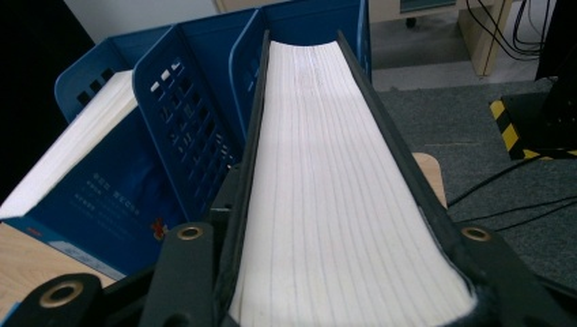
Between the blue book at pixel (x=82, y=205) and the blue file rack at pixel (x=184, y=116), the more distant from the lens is the blue file rack.
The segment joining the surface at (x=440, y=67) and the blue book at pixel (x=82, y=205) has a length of one hundred sixty-eight centimetres.
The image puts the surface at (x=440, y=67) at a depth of one hundred fifty-one centimetres.
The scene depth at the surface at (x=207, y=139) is thirty-one centimetres.
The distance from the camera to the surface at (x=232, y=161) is thirty-six centimetres.
